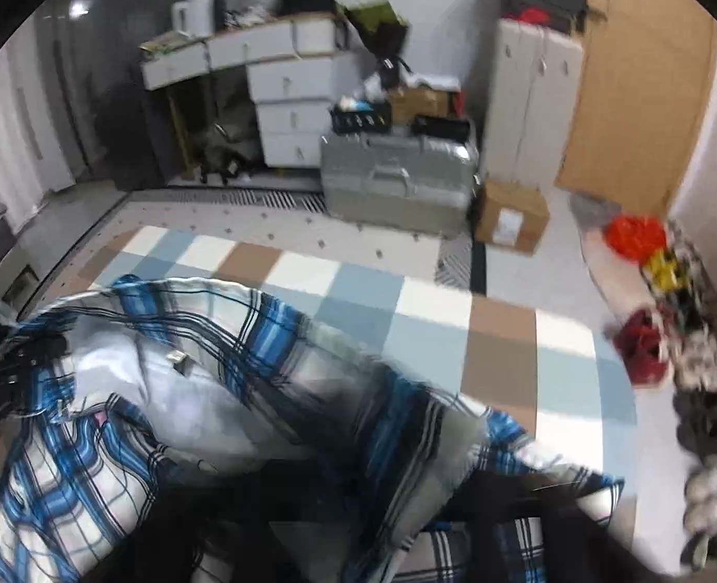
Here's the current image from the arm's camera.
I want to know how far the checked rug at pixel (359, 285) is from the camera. Its depth is about 27.6 centimeters.
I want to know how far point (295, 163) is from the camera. Its depth is about 119.1 centimeters.
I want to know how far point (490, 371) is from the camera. Its depth is about 21.4 centimeters.
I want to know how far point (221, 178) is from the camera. Its depth is about 138.1 centimeters.
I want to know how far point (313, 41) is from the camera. Its depth is about 83.9 centimeters.
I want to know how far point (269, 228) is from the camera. Its depth is about 107.3 centimeters.
